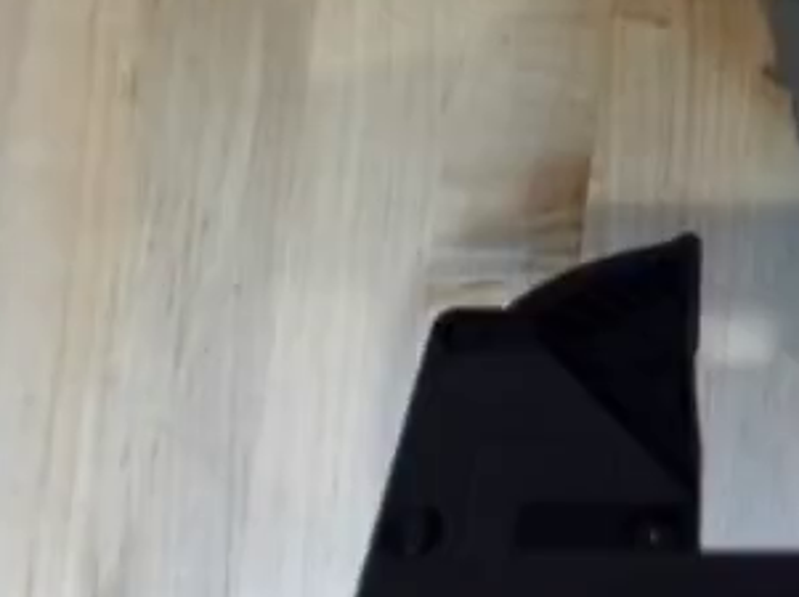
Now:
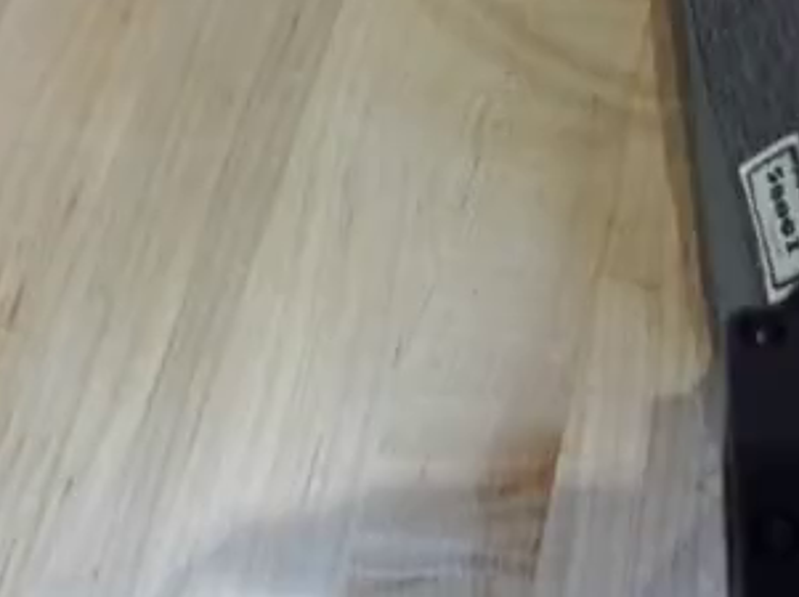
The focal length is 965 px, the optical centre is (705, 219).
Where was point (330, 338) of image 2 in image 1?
[387, 91]
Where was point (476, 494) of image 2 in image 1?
[522, 213]
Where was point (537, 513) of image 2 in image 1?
[575, 226]
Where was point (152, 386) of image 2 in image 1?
[252, 141]
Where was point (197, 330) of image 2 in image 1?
[278, 92]
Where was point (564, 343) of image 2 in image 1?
[585, 81]
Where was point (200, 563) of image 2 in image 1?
[314, 278]
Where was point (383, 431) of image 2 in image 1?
[441, 166]
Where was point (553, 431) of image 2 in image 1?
[583, 157]
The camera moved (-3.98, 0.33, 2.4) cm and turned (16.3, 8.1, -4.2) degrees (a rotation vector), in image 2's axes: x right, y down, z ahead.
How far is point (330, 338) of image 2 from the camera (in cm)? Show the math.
In image 1: (387, 91)
Lens distortion: small
Without the rotation = (387, 91) rotated by (-16.3, -8.1, 4.2) degrees = (228, 339)
Disparity in x = 228 − 330 = -102 px
Pixels from centre = 228 − 705 = -477 px
Depth = (focal length × move right − pixels from centre × move ahead) ÷ disparity = (965 × (-3.98) − (-477) × 2.4) ÷ (-102) = (-3840.7 − (-1144.8)) ÷ (-102) = -2695.9 ÷ (-102) = 26.4 cm
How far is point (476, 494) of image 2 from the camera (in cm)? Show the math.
In image 1: (522, 213)
Lens distortion: small
Without the rotation = (522, 213) rotated by (-16.3, -8.1, 4.2) degrees = (355, 480)
Disparity in x = 355 − 476 = -121 px
Pixels from centre = 355 − 705 = -350 px
Depth = (focal length × move right − pixels from centre × move ahead) ÷ disparity = (965 × (-3.98) − (-350) × 2.4) ÷ (-121) = (-3840.7 − (-840)) ÷ (-121) = -3000.7 ÷ (-121) = 24.8 cm
